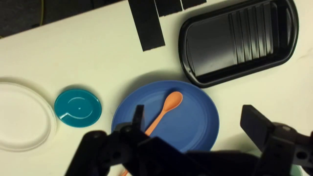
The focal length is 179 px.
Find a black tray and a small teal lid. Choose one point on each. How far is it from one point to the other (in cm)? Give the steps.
Black tray: at (210, 46), depth ≈ 39.7 cm
Small teal lid: at (78, 107), depth ≈ 40.2 cm
Difference in the image plane ≈ 32.4 cm
Depth difference = 40.2 - 39.7 = 0.5 cm
Straight-line distance = sqrt(difference in the image plane^2 + depth difference^2) = sqrt(32.4^2 + 0.5^2) = 32.4 cm
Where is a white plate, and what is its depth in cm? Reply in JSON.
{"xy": [22, 117], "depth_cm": 40.1}
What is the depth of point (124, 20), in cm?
36.5
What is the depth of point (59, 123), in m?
0.42
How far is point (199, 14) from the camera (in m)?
0.38
